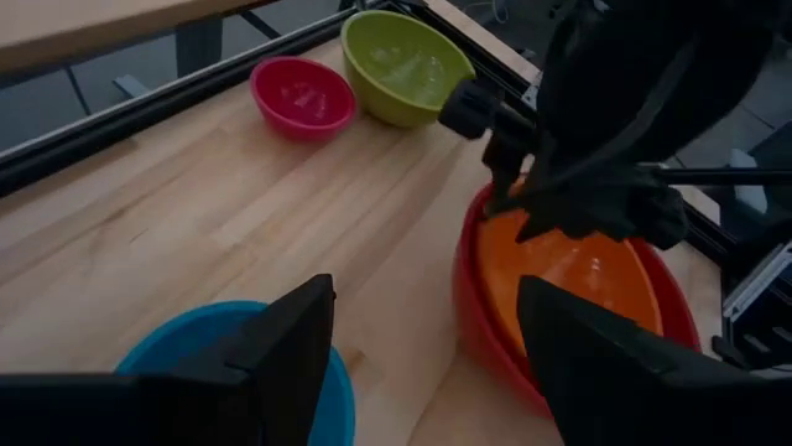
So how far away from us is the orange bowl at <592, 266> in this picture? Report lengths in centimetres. ~44.6 centimeters
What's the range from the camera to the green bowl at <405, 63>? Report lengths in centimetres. ~58.3 centimeters
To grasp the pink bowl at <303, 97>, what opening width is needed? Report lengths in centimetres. ~11.2 centimeters
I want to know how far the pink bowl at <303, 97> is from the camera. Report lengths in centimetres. ~48.7 centimeters
